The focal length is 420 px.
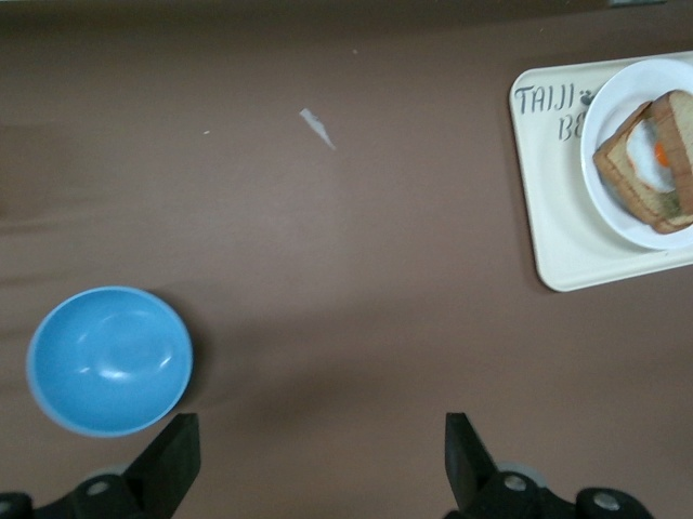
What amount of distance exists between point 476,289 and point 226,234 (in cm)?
29.0

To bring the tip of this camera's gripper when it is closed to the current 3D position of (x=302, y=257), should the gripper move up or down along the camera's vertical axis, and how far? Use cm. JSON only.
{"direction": "up", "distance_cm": 6.9}

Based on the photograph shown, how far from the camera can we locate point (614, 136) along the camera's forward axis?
492 mm

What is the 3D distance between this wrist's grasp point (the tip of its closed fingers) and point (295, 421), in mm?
315

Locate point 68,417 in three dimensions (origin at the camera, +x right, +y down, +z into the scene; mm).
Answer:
(-255, 139, 376)

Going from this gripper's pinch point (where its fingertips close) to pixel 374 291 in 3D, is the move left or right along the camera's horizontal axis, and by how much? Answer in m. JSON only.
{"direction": "right", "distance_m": 0.037}

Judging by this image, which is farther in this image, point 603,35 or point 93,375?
point 603,35

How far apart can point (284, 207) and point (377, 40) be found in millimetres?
218

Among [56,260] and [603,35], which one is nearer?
[56,260]

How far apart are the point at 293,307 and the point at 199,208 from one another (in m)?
0.145

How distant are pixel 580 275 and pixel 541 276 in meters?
0.055

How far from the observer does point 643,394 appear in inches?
20.73

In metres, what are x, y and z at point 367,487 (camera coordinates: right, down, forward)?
(0.020, 0.251, 0.468)

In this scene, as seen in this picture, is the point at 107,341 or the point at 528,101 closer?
the point at 107,341

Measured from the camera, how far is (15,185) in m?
0.411

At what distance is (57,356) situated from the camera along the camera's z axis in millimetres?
385

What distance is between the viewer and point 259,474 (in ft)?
1.472

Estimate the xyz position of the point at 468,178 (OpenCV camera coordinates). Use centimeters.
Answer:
(13.8, -10.0, 49.0)

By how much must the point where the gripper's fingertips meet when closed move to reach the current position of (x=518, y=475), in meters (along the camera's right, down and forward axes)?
(0.053, -0.009, -0.059)

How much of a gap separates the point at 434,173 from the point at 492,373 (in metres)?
0.245

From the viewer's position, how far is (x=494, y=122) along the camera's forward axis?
496 mm

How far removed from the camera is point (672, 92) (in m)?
0.461

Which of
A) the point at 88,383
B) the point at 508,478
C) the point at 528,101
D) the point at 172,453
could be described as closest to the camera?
the point at 508,478

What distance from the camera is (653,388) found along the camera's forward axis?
1.735 feet

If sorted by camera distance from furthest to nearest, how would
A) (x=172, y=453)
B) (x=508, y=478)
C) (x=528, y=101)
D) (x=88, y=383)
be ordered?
1. (x=528, y=101)
2. (x=88, y=383)
3. (x=172, y=453)
4. (x=508, y=478)

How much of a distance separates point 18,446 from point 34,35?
1.339 ft

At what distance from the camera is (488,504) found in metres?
0.096
